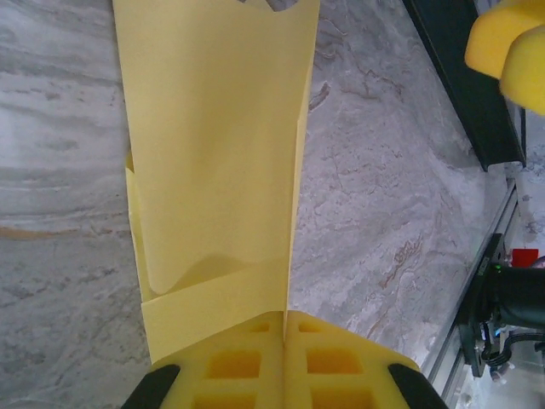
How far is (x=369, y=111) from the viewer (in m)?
0.20

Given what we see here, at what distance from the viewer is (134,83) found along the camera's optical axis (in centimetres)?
9.8

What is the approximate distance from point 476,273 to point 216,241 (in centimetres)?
33.8

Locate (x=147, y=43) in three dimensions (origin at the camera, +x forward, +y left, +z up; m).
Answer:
(0.101, 0.039, 0.049)

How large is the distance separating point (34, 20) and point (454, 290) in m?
0.33

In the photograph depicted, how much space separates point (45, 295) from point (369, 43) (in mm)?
215

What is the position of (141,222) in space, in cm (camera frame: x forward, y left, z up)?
(9.7, 3.9, -0.5)

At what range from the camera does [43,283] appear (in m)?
0.08

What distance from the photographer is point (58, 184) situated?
8.2 centimetres

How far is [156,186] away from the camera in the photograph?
101 mm

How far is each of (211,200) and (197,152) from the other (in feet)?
0.06

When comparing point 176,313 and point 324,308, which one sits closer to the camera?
point 176,313

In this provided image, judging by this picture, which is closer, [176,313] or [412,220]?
[176,313]

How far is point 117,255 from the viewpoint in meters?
0.09

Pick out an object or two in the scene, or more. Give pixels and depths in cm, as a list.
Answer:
- paper (214, 145): 11.7 cm

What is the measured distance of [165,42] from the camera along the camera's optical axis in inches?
4.13

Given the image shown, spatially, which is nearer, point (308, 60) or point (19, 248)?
point (19, 248)

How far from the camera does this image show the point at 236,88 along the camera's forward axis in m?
0.12
